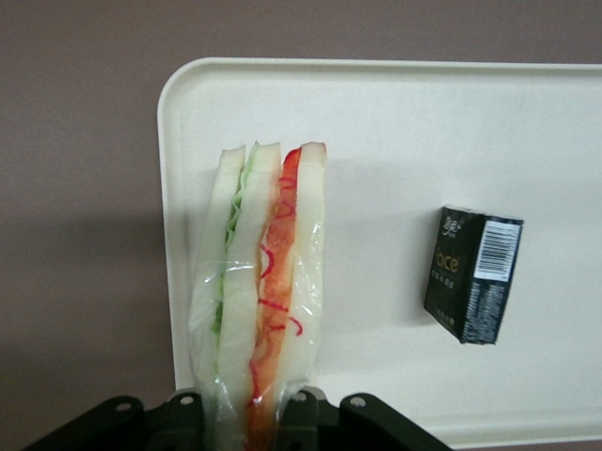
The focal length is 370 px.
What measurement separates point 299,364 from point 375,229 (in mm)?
146

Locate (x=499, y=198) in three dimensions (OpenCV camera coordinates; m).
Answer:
(0.135, -0.022, 0.250)

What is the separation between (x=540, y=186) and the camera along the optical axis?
25.1cm

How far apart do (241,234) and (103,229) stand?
15.1cm

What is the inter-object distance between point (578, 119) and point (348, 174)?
16.1 cm

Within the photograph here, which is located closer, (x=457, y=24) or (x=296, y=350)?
(x=296, y=350)

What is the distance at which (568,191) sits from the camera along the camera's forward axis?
0.25 meters

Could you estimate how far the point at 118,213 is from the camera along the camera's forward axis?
235mm

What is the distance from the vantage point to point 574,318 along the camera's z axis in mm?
269

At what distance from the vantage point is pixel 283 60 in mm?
222

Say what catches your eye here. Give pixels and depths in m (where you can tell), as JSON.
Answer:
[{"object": "tray", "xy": [394, 131], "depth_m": 0.238}, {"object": "clear-wrapped sandwich", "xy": [263, 282]}]

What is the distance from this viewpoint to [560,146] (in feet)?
0.81

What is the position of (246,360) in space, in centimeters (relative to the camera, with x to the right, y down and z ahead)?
(-1.8, 4.1, 11.4)

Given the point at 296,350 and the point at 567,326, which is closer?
the point at 296,350

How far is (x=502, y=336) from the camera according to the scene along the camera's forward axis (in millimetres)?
267

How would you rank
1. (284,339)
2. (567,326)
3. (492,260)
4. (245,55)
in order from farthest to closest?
(567,326)
(245,55)
(492,260)
(284,339)

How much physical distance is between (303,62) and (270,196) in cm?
12.7

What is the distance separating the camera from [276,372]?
0.372ft
